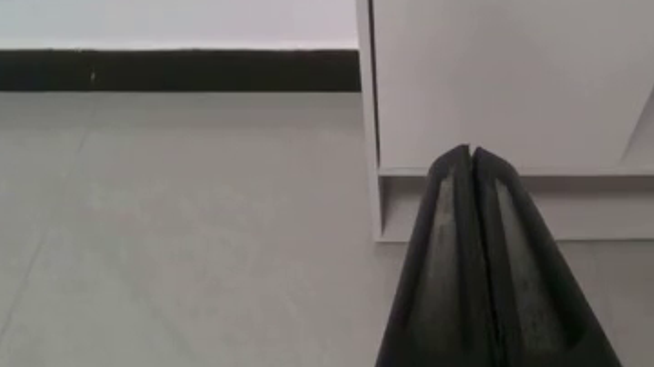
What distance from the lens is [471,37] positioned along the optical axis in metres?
0.50

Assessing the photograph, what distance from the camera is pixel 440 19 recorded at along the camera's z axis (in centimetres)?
48.9

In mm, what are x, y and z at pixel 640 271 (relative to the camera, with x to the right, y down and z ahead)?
(404, 115, 715)

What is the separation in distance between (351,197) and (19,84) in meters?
0.53

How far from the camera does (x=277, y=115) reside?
907 millimetres

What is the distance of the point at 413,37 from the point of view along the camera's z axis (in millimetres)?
505

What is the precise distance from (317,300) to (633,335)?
0.39m

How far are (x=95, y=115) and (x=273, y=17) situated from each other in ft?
1.01

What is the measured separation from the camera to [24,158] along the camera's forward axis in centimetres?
90.1

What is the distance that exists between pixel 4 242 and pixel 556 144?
0.70 m

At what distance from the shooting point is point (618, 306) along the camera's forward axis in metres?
0.69

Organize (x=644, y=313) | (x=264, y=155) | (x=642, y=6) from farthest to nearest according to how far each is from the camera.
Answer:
1. (x=264, y=155)
2. (x=644, y=313)
3. (x=642, y=6)

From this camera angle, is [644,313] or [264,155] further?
[264,155]

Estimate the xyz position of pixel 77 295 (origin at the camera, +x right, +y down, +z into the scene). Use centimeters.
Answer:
(-30.0, 13.7, 77.3)

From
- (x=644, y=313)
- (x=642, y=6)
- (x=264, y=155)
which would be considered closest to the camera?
(x=642, y=6)

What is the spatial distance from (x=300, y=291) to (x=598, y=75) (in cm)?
43.0

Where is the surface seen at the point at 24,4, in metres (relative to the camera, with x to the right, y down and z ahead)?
(-0.398, -0.239, 0.861)

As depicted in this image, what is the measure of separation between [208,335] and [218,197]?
19.5 centimetres

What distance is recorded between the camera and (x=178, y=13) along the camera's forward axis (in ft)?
2.79

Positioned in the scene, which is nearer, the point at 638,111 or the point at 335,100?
the point at 638,111

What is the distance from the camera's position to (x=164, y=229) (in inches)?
32.11

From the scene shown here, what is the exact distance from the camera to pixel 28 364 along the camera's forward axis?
2.392ft
